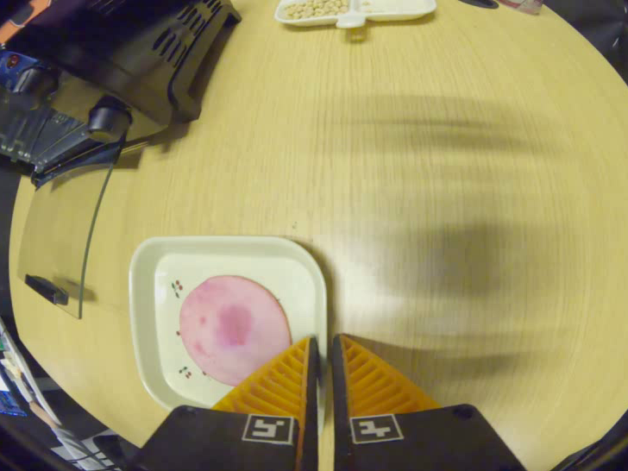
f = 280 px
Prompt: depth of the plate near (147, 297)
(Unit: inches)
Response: About 6.8 inches.

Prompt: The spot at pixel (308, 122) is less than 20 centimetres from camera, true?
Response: Yes.

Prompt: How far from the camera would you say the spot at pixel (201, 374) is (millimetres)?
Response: About 158 millimetres.

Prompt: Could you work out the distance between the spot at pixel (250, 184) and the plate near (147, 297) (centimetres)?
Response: About 12.2 centimetres.

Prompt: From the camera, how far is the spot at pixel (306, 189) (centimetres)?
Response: About 15.9 centimetres.

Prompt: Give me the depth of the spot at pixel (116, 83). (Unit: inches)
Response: About 4.3 inches.

